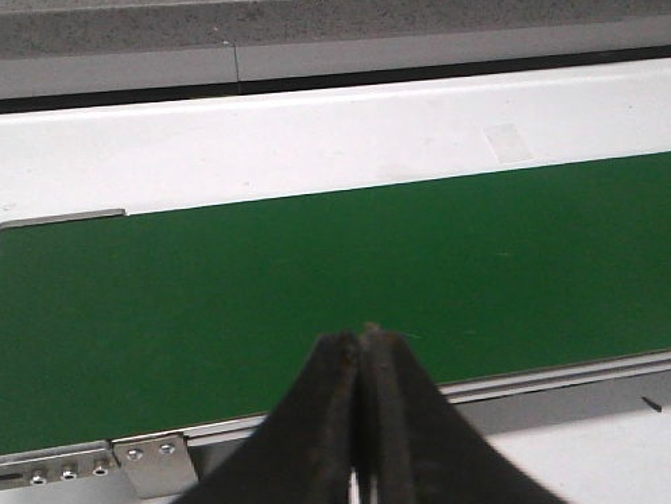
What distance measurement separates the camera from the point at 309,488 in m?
0.071

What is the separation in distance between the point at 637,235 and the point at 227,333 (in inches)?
10.21

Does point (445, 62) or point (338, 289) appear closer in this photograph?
point (338, 289)

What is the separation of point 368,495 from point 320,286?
0.943ft

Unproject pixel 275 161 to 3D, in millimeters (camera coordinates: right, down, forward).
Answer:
(-50, -77, 555)

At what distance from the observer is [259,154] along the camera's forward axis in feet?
1.838

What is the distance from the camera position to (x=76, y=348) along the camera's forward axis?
0.363m

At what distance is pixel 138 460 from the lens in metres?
0.341

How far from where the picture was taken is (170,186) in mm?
535

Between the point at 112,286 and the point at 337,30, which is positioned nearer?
the point at 112,286

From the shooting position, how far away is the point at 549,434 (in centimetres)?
40.5

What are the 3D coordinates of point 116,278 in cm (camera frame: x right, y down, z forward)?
(-12.8, 1.5, 39.3)

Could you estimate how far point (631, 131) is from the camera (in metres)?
0.579

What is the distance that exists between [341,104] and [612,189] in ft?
0.856

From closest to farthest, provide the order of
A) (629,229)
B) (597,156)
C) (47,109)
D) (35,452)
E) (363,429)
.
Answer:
(363,429) < (35,452) < (629,229) < (597,156) < (47,109)

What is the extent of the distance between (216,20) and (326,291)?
0.282m

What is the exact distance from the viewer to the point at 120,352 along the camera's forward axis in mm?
361

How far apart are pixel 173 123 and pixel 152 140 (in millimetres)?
27

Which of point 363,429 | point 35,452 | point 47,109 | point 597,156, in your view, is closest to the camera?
point 363,429

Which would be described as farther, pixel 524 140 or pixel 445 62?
pixel 445 62

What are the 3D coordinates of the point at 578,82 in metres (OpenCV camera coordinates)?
(0.233, -0.162, 0.623)

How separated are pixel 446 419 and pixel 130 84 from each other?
0.570 m

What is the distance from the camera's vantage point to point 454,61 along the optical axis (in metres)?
0.621
